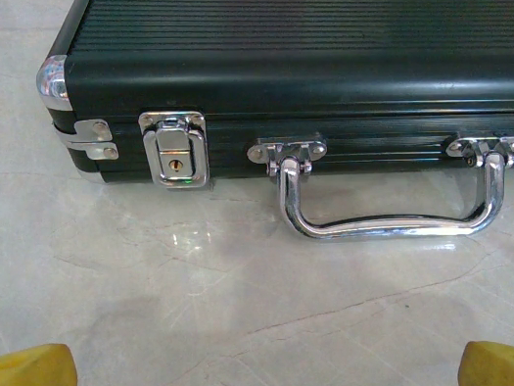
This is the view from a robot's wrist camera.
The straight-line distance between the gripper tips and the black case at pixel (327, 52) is 12.6 centimeters.
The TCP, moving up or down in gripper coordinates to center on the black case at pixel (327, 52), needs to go 6.5 centimeters up.
